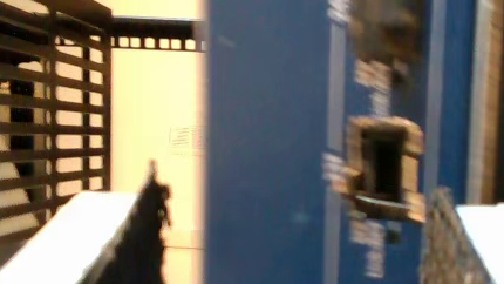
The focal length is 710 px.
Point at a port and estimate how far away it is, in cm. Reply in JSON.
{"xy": [386, 147], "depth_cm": 12.6}
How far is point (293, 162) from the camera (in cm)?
12.6
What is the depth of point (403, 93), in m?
0.13
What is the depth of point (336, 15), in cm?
12.5
